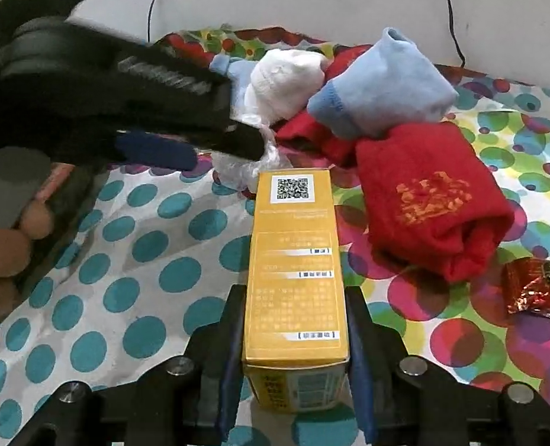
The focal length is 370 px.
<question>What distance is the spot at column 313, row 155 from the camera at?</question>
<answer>about 24.2 centimetres</answer>
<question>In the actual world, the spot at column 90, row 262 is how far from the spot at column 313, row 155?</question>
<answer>about 16.5 centimetres</answer>
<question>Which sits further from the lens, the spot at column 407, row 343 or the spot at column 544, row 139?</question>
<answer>the spot at column 544, row 139</answer>
